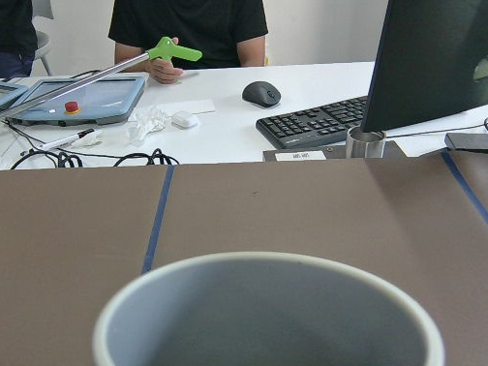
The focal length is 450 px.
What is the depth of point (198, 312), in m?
0.144
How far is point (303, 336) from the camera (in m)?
0.143
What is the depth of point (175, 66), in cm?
132.3
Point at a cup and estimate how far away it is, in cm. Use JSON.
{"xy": [248, 334], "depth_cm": 14.7}
